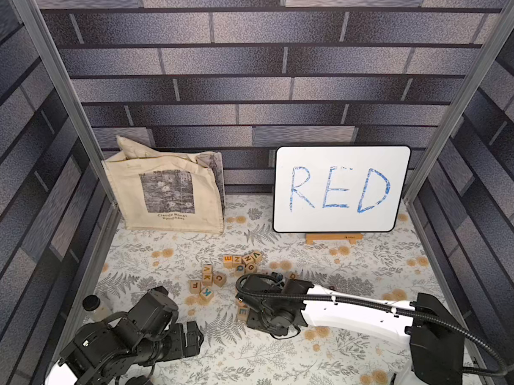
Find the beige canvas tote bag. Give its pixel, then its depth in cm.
(152, 188), 100.8 cm
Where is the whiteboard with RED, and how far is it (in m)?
(345, 188), 0.984 m
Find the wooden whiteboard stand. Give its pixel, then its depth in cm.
(310, 238), 106.8 cm
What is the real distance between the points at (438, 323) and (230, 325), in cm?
59.1
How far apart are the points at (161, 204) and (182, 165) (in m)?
0.175
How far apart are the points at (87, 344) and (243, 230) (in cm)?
73.3
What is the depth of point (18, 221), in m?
0.745
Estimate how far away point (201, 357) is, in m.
0.842
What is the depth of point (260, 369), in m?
0.824
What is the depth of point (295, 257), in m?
1.049
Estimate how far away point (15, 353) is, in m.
0.739
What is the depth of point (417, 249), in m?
1.075
